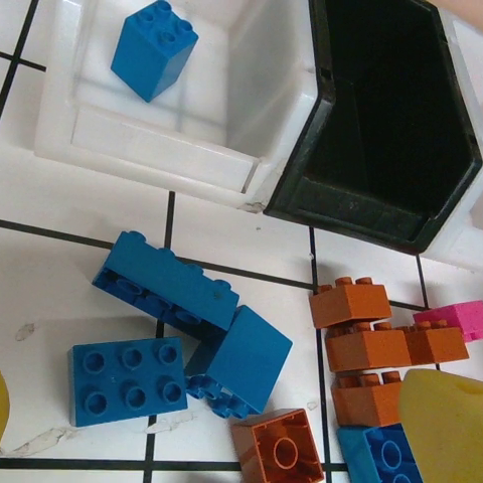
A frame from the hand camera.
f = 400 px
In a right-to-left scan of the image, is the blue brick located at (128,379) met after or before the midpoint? after
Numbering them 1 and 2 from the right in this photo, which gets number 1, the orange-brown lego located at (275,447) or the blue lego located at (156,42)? the orange-brown lego
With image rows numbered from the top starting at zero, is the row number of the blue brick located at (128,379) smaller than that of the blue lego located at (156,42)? no
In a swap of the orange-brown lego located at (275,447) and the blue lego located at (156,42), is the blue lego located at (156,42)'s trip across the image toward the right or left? right
